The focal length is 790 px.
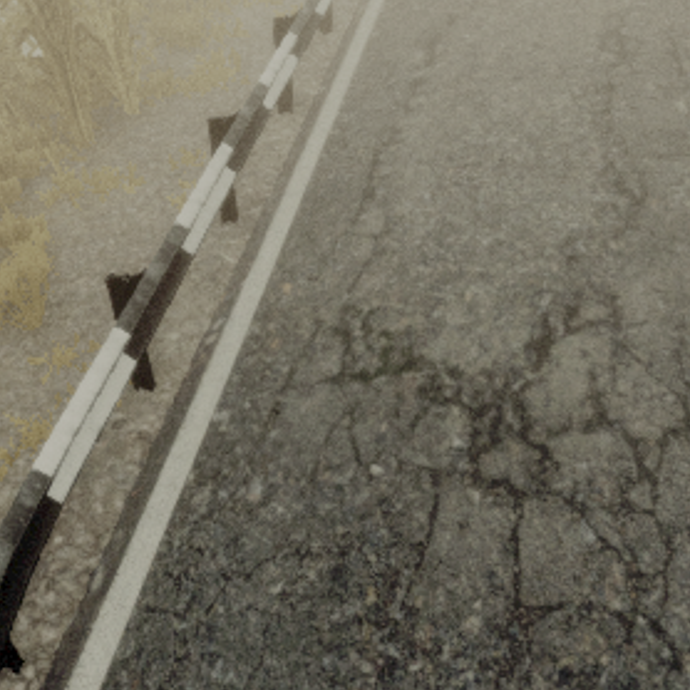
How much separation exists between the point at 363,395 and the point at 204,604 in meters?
1.60

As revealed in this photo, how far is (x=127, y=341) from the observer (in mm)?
4072

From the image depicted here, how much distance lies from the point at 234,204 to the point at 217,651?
3.90m

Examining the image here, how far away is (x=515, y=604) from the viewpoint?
3717 millimetres

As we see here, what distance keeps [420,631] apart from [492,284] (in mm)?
2587

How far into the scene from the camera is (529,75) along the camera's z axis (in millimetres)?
7830

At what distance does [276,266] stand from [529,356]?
1.91 m

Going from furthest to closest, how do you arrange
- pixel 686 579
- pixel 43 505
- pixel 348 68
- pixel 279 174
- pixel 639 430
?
1. pixel 348 68
2. pixel 279 174
3. pixel 639 430
4. pixel 686 579
5. pixel 43 505

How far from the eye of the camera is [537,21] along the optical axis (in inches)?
345

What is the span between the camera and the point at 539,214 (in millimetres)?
6086

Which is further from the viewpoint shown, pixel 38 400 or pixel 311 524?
pixel 38 400

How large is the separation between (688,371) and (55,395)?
147 inches

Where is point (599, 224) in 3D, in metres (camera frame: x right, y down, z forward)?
(1.65, -0.80, 5.94)

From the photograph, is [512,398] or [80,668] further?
[512,398]

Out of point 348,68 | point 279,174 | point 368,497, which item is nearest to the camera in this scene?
point 368,497

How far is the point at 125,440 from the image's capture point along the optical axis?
15.6 feet

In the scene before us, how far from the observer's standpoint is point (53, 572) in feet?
13.2

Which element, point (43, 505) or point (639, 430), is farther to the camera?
point (639, 430)

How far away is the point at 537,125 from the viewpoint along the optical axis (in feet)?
23.3

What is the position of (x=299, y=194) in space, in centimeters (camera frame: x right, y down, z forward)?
(-42, -121, 662)

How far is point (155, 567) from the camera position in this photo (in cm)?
391

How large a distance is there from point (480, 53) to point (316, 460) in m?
5.41

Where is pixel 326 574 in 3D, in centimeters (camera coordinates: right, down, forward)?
(-11, 112, 385)
